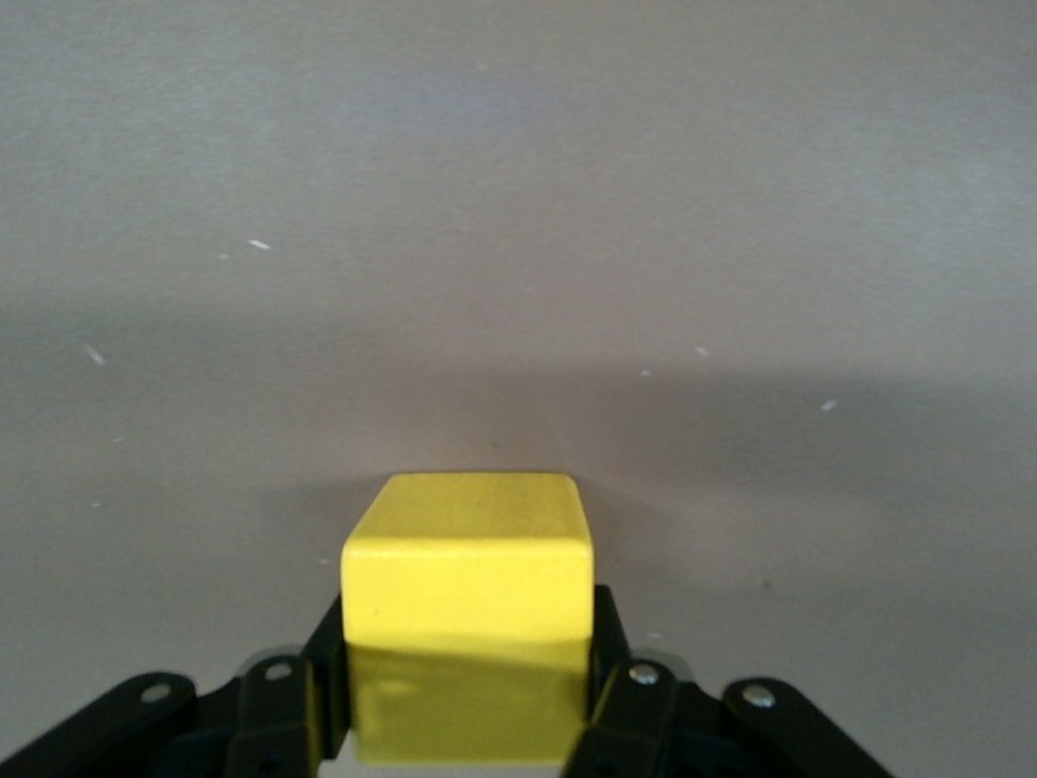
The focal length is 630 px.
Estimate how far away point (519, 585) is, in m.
0.127
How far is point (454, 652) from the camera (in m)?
0.129
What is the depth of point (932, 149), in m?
0.149
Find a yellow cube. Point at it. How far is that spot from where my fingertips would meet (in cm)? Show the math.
Where the fingertips would meet: at (481, 619), depth ≈ 16.4 cm
Yellow cube: at (470, 566), depth ≈ 12.7 cm
Ahead = object depth - fingertip depth = 12.7 - 16.4 = -3.7 cm
Right of the fingertips ≈ 0.0 cm
Down from the fingertips ≈ -2.4 cm
Distance = √(ahead² + right² + down²) = √((-3.7)² + 0.0² + (-2.4)²) = 4.4 cm
